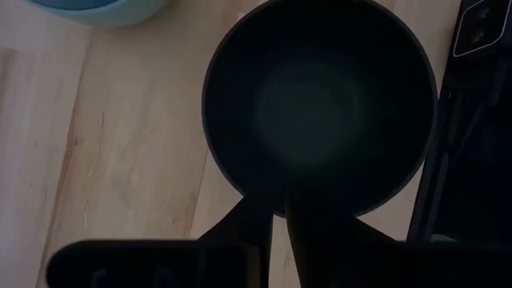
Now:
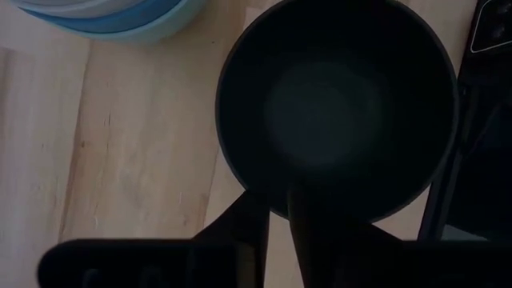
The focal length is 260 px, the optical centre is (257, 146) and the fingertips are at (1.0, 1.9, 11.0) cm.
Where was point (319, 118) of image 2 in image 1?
[306, 118]
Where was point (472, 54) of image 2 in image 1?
[454, 58]
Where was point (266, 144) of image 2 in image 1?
[253, 141]
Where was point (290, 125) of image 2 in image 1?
[277, 123]
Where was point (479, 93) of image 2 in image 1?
[463, 96]
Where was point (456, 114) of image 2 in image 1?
[435, 112]
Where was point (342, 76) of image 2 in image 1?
[328, 77]
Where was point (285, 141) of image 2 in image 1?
[272, 139]
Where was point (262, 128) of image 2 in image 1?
[250, 126]
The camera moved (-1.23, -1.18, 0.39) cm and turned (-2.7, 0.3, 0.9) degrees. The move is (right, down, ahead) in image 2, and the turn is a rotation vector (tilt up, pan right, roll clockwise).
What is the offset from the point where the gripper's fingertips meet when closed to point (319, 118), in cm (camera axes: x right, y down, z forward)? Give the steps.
Same point in image 1: (306, 118)
Lens distortion: small
With the camera's turn undone = (306, 118) rotated by (2.7, -0.3, -0.9) degrees = (304, 105)
Shift in x = 304 − 319 = -15 px
Pixels from centre = 304 − 257 = 47 px
Depth = (focal length × move right − pixels from centre × move ahead) / shift = (260 × (-1.23) − 47 × 0.39) / (-15) = (-319.8 − 18.33) / (-15) = -338.13 / (-15) = 22.5 cm
Right of the camera = (x − centre x) × depth / focal length = (319 − 257) × 22.5 / 260 = 5.4 cm
Down from the camera = (y − centre y) × depth / focal length = (118 − 146) × 22.5 / 260 = -2.4 cm
Offset = (right, down, depth) − fingertips = (5.4, -2.4, 22.5) − (1.0, 1.9, 11.0) = (4.4, -4.3, 11.5) cm
Would the fingertips close on that exact spot? no
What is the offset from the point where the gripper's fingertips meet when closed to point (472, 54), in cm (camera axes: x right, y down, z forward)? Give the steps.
Same point in image 1: (454, 58)
Lens distortion: small
With the camera's turn undone = (454, 58) rotated by (2.7, -0.3, -0.9) degrees = (454, 41)
Shift in x = 454 − 472 = -18 px
Pixels from centre = 454 − 257 = 197 px
Depth = (focal length × move right − pixels from centre × move ahead) / shift = (260 × (-1.23) − 197 × 0.39) / (-18) = (-319.8 − 76.83) / (-18) = -396.63 / (-18) = 22.0 cm
Right of the camera ≈ 18.4 cm
Down from the camera ≈ -8.0 cm
Offset = (right, down, depth) − fingertips = (18.4, -8.0, 22.0) − (1.0, 1.9, 11.0) = (17.4, -9.9, 11.0) cm
Would the fingertips close on that exact spot? no
